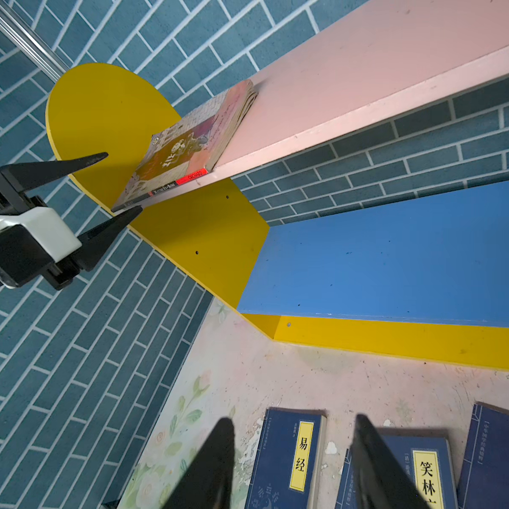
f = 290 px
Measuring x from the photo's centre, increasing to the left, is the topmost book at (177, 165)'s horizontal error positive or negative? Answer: Positive.
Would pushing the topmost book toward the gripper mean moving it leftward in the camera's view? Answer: No.
